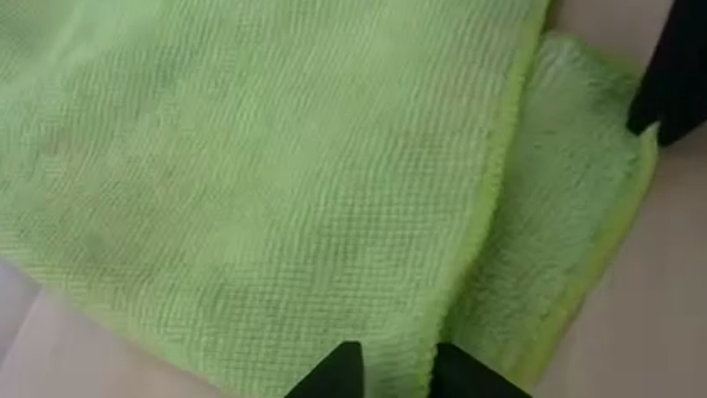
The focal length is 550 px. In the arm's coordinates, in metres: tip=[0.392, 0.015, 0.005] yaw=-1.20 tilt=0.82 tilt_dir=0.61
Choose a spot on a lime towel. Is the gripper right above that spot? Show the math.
Lime towel: pixel (232, 141)
Spot straight below the gripper: (402, 375)
Offset right in the picture ≈ -0.046 m
Offset up in the picture ≈ 0.072 m
Picture right, in the arm's axes = (cos(yaw), sin(yaw)) = (cos(-1.20), sin(-1.20)) = (0.362, -0.932)
Picture up, in the arm's axes = (-sin(yaw), cos(yaw)) = (0.932, 0.362)
Move = offset right · picture right + offset up · picture up = -0.046 · (0.362, -0.932) + 0.072 · (0.932, 0.362) = (0.050, 0.069) m
New position = tip + move = (0.392, 0.015) + (0.050, 0.069) = (0.442, 0.084) m
Length of the move = √(0.050² + 0.069²) = 0.085 m
Lined up (within 0.02 m)? 0.085 ≥ 0.02, so no
